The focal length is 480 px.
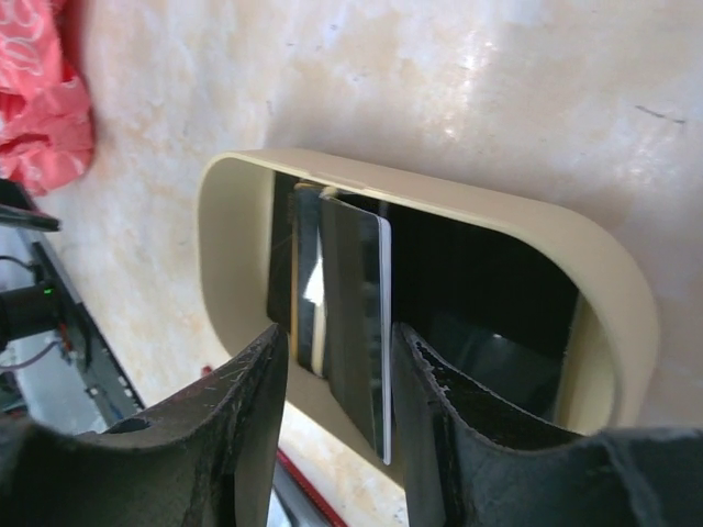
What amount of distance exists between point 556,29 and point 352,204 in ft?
0.271

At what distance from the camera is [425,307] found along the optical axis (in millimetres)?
177

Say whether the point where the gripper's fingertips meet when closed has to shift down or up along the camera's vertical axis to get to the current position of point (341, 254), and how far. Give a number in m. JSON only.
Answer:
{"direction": "up", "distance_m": 0.025}

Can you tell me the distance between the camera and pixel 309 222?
0.626 feet

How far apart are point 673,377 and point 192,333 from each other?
310 mm

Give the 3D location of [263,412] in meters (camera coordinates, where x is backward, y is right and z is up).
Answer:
(-0.095, -0.018, -0.030)

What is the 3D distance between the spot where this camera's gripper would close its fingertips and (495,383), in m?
0.060

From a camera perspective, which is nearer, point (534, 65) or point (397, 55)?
point (534, 65)

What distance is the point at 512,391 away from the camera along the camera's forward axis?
161mm

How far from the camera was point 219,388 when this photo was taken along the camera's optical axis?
0.299ft

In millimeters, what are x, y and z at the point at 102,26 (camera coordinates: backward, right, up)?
(-358, -188, 179)

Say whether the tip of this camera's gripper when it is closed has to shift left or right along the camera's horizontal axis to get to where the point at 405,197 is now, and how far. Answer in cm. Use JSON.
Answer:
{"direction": "right", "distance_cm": 1.9}

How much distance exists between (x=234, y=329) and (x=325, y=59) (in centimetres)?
13.5

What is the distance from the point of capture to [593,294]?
104 mm

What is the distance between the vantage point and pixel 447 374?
100mm

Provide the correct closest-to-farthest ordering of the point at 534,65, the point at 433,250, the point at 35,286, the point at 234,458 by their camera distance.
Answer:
the point at 234,458 < the point at 534,65 < the point at 433,250 < the point at 35,286

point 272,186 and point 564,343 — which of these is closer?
point 564,343

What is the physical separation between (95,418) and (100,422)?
0.095ft

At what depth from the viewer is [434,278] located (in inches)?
6.80

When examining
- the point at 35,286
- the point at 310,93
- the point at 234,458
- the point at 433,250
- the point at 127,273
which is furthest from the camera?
the point at 35,286

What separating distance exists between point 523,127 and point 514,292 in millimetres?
53

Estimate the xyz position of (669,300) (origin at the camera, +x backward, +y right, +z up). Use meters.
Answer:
(-0.132, 0.090, -0.010)

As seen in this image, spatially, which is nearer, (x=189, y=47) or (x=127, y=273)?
(x=189, y=47)

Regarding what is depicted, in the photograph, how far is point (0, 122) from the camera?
1.754 feet

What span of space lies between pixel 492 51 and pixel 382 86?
4.7cm

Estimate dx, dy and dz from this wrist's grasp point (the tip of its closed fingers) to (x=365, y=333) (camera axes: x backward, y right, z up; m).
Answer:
(-0.015, 0.009, -0.003)

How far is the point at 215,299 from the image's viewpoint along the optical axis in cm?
23.8
